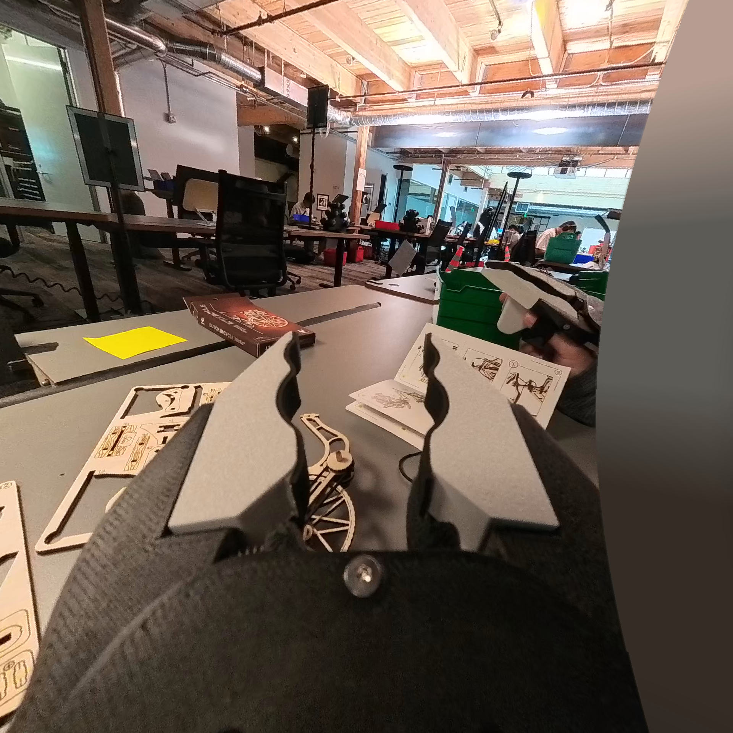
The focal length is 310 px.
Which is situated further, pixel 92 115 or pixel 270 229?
pixel 270 229

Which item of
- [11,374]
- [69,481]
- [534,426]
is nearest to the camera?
[534,426]

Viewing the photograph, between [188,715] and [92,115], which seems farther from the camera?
[92,115]

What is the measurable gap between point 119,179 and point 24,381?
1789mm

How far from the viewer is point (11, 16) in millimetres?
3517

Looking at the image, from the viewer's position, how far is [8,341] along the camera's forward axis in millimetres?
315

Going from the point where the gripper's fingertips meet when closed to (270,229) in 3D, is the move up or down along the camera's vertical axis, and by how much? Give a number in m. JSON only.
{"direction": "up", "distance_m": 0.905}

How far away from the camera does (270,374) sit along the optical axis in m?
0.10

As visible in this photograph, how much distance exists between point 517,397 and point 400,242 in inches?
193.89

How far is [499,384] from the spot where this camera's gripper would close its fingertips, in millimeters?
226

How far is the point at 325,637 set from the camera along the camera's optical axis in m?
0.04

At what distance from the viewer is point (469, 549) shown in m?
0.07

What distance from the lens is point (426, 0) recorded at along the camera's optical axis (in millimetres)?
3582

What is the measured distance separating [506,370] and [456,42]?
617.4cm

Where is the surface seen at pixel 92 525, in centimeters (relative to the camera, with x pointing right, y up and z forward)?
(-15.1, -8.8, 17.0)

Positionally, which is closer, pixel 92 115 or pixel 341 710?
pixel 341 710

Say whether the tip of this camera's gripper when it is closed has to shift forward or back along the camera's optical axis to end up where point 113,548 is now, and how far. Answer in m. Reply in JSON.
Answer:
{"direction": "back", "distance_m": 0.095}

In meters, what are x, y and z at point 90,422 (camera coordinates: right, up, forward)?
(-0.220, -0.044, 0.244)

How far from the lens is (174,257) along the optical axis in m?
3.88

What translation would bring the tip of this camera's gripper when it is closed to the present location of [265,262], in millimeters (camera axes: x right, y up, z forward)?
(-708, 714, 1996)

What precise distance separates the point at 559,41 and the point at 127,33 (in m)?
5.44

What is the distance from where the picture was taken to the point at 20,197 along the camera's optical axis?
4473 mm

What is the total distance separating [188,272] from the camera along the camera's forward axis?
3865 mm

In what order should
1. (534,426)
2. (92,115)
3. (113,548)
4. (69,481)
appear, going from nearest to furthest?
1. (113,548)
2. (534,426)
3. (69,481)
4. (92,115)

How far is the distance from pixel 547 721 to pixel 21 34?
23.539 ft

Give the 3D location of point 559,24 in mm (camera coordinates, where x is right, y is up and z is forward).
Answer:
(2467, 4375, 3931)

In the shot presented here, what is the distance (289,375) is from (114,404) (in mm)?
255
